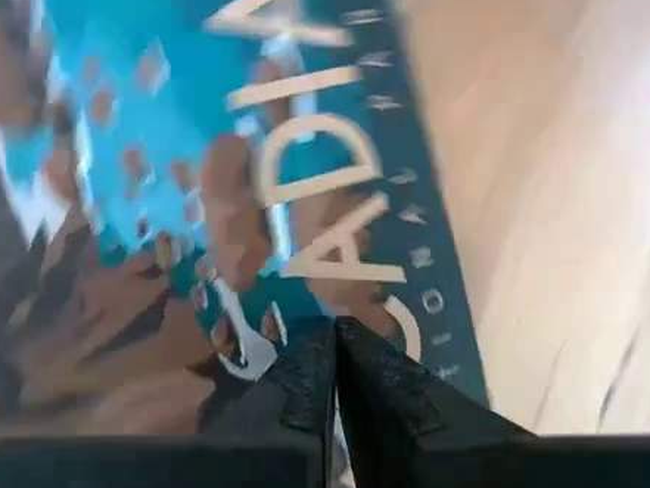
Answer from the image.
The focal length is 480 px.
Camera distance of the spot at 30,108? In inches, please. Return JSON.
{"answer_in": 3.8}
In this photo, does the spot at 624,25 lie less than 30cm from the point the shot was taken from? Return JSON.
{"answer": true}
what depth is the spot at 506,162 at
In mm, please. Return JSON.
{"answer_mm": 122}
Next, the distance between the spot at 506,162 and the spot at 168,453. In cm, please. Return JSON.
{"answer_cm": 11.1}
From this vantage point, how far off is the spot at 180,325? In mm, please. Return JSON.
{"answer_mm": 106}
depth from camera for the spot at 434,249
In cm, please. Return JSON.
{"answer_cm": 11.9}
